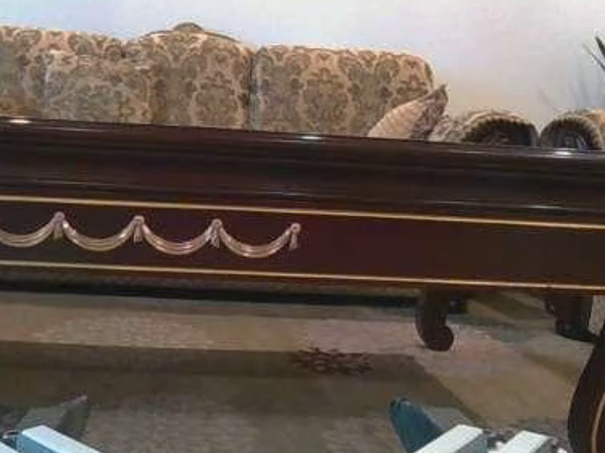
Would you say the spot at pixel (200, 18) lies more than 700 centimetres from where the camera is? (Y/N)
N.
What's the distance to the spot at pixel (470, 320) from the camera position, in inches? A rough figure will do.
84 inches.
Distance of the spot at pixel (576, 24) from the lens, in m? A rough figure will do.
3.19 metres.
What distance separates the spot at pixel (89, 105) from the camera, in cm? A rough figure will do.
234 centimetres.
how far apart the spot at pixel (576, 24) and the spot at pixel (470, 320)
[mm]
1783 millimetres.
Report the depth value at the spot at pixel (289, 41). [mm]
2940 millimetres.
